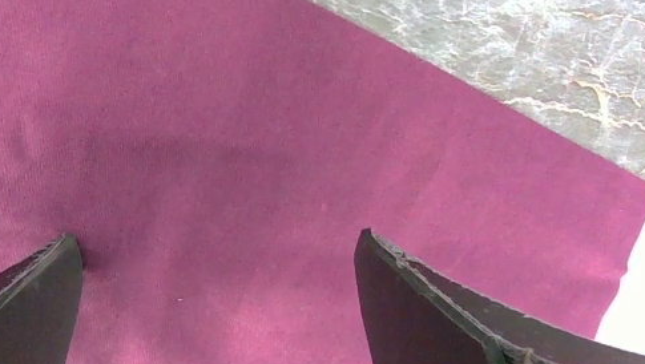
- extra depth of the spot at (265, 308) over the spot at (402, 291): 60 mm
- farthest of the spot at (130, 210) and the spot at (624, 239): the spot at (624, 239)
- the spot at (117, 80) depth (from camera): 140 mm
- the spot at (67, 51) depth: 132 mm
